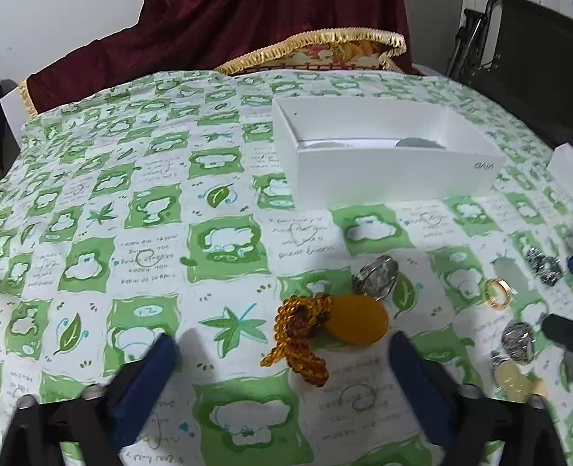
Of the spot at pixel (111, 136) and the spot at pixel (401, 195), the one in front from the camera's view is the spot at pixel (401, 195).
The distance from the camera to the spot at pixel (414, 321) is 12.3 centimetres.
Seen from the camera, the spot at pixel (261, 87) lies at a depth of 35.4 centimetres.
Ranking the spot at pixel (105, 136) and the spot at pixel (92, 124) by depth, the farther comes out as the spot at pixel (92, 124).
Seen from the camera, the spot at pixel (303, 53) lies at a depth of 42.5 centimetres.
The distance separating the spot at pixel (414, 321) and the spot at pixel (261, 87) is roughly 35.7 centimetres.
